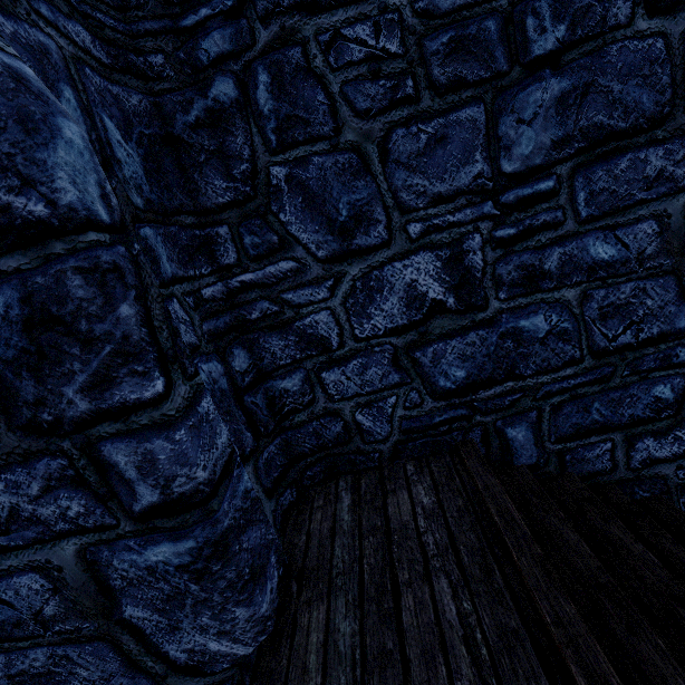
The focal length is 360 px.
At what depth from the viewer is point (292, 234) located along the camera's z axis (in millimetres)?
2694

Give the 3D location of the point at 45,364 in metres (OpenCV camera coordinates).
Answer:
(-1.08, 0.08, 1.28)

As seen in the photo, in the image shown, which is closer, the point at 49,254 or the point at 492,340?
the point at 49,254

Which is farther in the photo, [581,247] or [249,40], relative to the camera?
[581,247]

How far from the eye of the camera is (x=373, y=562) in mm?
2115

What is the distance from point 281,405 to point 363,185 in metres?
1.82

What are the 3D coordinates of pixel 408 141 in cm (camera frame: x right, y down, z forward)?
(46, -140, 250)

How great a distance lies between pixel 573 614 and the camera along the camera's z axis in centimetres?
153

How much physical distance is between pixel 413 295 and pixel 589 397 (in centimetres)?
169

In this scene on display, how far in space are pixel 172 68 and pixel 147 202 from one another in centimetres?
101

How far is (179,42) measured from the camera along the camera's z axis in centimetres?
239

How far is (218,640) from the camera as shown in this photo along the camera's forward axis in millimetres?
1603

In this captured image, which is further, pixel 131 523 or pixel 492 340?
pixel 492 340

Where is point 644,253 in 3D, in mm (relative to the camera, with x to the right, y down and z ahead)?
(2204, -648, 2638)

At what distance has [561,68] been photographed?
7.76ft

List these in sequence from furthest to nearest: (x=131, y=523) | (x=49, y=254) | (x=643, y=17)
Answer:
(x=643, y=17) → (x=131, y=523) → (x=49, y=254)

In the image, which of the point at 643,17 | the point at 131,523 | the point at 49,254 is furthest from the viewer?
the point at 643,17

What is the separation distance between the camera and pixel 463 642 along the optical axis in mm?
1594

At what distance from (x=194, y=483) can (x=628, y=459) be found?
347 cm

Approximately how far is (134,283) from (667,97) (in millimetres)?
3410

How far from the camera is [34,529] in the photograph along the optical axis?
1.48 meters

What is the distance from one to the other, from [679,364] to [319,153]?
322 centimetres

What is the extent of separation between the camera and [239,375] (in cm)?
267
